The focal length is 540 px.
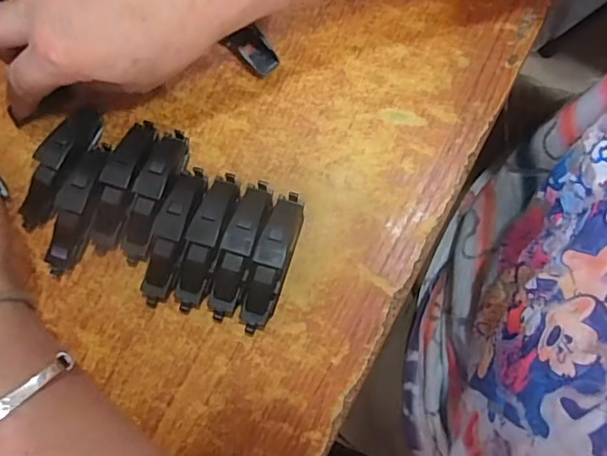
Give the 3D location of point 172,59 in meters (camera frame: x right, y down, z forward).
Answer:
(-0.068, -0.088, 0.282)

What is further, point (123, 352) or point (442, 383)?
point (442, 383)

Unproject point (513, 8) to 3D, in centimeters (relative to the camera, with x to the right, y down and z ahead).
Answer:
(13.6, -14.2, 34.9)

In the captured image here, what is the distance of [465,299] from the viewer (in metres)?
0.420

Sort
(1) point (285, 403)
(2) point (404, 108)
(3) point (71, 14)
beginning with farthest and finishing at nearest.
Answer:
(2) point (404, 108) → (1) point (285, 403) → (3) point (71, 14)

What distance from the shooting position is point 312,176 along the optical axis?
331 millimetres

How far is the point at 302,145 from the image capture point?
335mm

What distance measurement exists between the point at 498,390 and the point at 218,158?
8.47 inches

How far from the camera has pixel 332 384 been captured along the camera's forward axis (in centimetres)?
30.6

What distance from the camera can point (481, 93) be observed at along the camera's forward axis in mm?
339

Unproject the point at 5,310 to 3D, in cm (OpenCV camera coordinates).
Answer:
(-13.4, 3.7, 24.3)

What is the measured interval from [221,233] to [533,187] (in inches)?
9.26

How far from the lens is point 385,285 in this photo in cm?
31.6

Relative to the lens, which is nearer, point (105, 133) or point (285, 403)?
point (285, 403)

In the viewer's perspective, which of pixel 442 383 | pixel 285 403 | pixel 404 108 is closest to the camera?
pixel 285 403

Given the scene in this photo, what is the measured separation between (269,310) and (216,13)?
0.527 feet

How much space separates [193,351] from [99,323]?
0.058 meters

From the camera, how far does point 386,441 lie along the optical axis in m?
0.436

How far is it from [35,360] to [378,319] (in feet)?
0.583

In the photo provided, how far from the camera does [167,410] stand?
1.006 feet

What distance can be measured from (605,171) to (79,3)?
273 millimetres

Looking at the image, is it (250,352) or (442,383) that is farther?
(442,383)

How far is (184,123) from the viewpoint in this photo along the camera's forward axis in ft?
1.122
